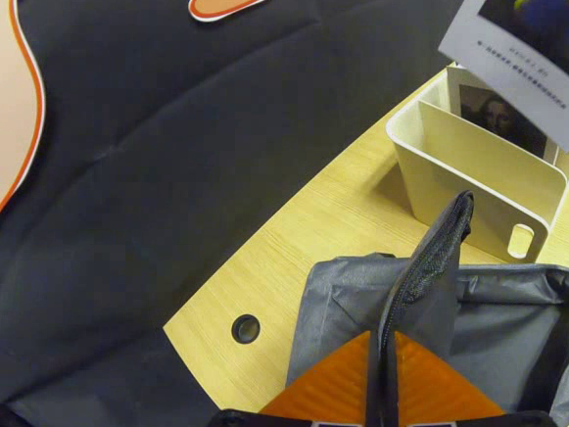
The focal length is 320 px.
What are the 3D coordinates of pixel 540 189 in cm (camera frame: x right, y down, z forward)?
(33.5, -3.7, 31.3)

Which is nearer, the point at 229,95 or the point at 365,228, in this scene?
the point at 229,95

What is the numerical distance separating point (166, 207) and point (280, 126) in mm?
225

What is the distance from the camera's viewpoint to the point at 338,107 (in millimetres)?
551

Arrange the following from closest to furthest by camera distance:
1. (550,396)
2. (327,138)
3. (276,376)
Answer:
(550,396)
(276,376)
(327,138)

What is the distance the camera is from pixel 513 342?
279mm

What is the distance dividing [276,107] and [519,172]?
37.1 cm

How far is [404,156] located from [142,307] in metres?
0.51

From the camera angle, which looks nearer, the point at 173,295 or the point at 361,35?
the point at 361,35

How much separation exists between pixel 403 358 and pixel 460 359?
29.2cm

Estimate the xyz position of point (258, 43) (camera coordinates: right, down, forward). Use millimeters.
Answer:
(-52, -253, 364)

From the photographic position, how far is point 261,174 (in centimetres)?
52.8

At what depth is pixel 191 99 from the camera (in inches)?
14.13

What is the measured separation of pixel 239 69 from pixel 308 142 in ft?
0.74

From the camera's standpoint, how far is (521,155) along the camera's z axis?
302 mm

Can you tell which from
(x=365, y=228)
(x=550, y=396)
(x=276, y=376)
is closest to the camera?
(x=550, y=396)

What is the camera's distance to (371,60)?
520 millimetres

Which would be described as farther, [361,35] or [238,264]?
[238,264]

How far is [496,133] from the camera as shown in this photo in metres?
0.34

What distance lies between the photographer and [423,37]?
0.56 metres

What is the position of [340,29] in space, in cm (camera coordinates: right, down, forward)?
(6.9, -34.2, 42.9)

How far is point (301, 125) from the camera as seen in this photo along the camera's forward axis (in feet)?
1.70

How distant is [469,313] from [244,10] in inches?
20.87
